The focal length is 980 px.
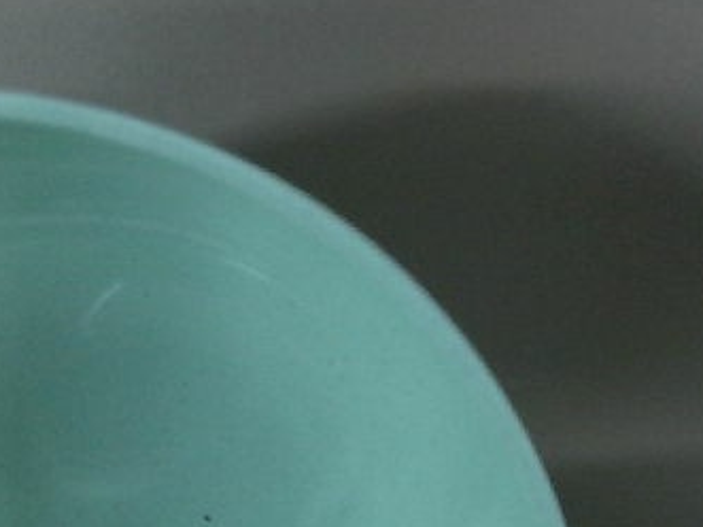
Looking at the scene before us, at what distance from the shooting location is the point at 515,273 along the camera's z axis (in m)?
0.185

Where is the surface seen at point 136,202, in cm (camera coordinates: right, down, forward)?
(-3.4, -1.0, 16.4)

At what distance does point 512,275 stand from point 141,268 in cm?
6.7

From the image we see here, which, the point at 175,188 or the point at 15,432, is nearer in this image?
the point at 175,188

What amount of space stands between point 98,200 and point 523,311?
0.258ft

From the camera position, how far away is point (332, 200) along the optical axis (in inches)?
7.41

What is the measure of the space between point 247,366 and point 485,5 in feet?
0.254

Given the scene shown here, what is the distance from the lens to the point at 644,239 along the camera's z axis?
0.592 feet

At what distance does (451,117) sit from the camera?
0.182m

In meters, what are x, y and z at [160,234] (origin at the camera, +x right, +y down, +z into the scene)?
(-0.031, -0.005, 0.169)

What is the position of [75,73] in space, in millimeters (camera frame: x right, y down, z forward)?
(-50, -35, 191)

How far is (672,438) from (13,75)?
0.142 m

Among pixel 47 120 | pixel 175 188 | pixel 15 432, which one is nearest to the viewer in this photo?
pixel 47 120

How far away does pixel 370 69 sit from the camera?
7.19 inches

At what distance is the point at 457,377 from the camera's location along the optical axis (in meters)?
0.156

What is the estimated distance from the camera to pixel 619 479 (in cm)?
18.9

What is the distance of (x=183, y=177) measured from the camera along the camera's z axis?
0.161 metres

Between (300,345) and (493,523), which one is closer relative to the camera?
(493,523)

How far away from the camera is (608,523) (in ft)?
0.627

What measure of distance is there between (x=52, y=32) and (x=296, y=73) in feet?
0.148

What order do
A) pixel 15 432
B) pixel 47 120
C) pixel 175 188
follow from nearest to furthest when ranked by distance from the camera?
1. pixel 47 120
2. pixel 175 188
3. pixel 15 432

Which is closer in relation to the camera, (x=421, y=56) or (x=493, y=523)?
(x=493, y=523)

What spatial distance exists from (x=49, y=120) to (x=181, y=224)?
3.3 centimetres
